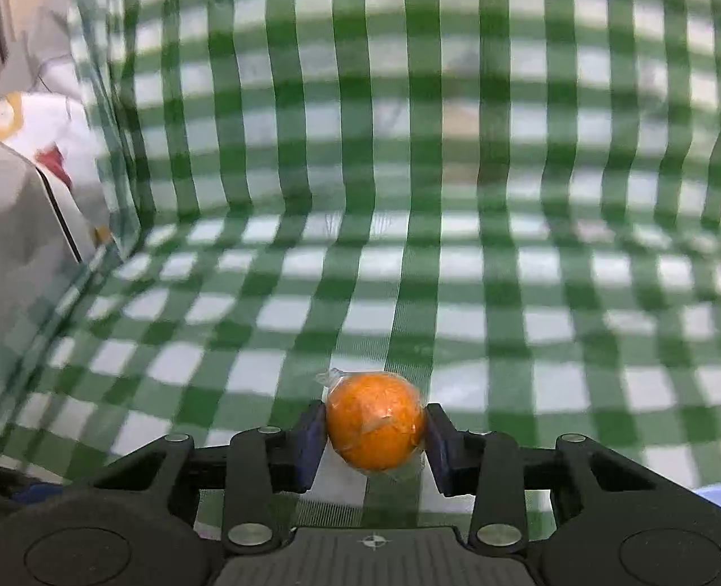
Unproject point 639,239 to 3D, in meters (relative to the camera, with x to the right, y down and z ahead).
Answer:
(0.248, -0.050, 0.314)

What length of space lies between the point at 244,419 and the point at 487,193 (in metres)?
0.284

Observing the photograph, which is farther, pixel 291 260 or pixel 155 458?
pixel 291 260

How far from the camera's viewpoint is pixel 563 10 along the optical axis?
10.83 inches

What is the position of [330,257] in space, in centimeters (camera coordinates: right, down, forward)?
(-2.5, -2.8, 34.1)

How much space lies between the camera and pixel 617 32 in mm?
273

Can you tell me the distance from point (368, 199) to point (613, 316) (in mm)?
237

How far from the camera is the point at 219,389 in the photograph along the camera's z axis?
0.244m

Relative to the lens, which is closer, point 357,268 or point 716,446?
point 716,446

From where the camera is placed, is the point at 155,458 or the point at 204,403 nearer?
the point at 155,458

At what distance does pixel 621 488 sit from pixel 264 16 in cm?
40.7

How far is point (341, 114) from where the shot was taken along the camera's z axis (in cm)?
35.8

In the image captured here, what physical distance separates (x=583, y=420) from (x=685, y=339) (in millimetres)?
114

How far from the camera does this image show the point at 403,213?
1.245 ft

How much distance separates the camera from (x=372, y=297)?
0.983 feet

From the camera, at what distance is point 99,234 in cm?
38.2

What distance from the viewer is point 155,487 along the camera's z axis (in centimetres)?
6.6
